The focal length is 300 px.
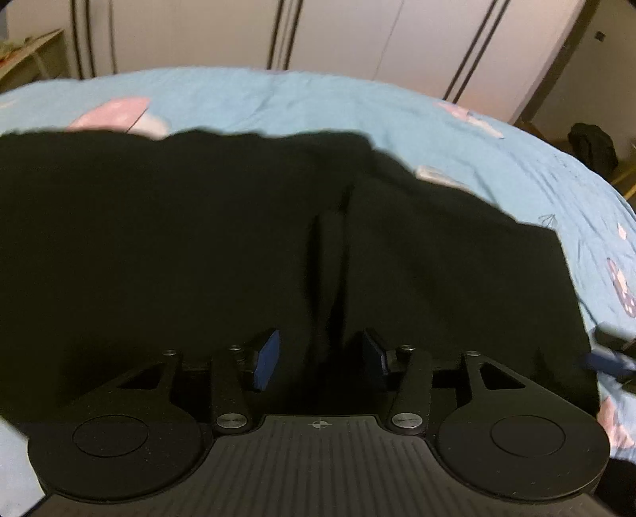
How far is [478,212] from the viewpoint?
0.765ft

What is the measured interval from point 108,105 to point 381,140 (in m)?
0.32

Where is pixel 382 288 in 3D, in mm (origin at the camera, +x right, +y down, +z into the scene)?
(37, 13, 182)

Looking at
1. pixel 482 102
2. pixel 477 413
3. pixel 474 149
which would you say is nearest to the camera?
pixel 477 413

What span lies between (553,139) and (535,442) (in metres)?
2.74

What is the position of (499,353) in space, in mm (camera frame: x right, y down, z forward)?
(123, 60, 176)

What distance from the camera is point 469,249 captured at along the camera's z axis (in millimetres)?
214

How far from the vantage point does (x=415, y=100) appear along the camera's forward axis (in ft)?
1.36

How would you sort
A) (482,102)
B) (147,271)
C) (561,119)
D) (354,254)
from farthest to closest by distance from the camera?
(561,119) > (482,102) > (354,254) > (147,271)

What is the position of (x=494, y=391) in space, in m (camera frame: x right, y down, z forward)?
(0.047, 0.034, 0.067)

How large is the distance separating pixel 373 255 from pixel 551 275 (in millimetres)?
182

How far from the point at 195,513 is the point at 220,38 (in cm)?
114.7

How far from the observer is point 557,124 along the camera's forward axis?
1668mm

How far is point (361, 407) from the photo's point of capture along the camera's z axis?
139 millimetres

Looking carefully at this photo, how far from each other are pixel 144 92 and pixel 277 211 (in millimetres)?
270

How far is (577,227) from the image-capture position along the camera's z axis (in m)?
0.35

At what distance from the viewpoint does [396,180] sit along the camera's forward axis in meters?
0.23

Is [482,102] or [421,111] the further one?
[482,102]

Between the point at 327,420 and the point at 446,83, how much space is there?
4.547ft

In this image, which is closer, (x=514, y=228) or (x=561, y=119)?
(x=514, y=228)

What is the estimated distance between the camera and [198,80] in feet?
1.02

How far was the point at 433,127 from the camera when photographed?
367 mm

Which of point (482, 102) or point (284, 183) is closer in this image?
point (284, 183)
